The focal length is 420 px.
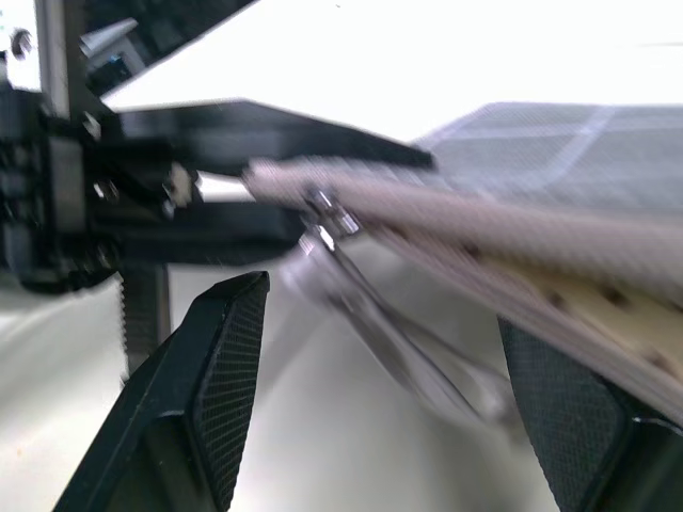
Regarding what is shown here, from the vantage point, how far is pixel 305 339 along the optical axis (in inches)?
5.25

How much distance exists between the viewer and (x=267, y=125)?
3.27 inches

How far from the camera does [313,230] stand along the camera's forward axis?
0.083m

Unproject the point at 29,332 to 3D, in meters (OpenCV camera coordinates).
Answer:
(-0.156, 0.039, 0.212)

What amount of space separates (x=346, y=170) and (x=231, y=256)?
3.3 centimetres

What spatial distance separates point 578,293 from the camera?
0.060 metres

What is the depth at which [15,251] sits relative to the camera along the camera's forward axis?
8.6 centimetres

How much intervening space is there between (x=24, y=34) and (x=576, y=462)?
0.441 feet

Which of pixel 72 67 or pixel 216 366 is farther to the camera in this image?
pixel 72 67

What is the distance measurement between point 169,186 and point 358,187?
5.4 cm

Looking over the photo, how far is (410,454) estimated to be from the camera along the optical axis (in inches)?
4.03

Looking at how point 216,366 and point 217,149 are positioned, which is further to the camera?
point 217,149

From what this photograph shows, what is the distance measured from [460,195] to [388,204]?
11 mm

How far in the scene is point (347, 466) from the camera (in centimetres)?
10.4

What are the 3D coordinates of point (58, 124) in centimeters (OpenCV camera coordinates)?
(-5.9, -2.8, 8.9)

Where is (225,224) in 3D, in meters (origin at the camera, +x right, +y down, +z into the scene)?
(-0.023, -0.007, 0.089)

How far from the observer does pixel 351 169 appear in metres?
0.079

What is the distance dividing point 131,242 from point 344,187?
58 mm

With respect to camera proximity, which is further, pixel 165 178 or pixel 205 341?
pixel 165 178

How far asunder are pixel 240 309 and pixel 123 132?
0.054m

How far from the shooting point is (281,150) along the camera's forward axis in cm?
8.3
